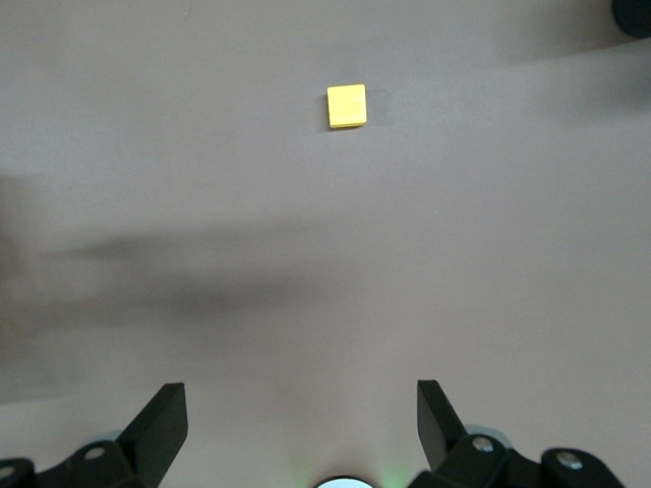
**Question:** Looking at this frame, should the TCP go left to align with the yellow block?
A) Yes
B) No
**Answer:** B

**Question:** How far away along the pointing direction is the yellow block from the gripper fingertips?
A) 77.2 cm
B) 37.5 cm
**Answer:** B

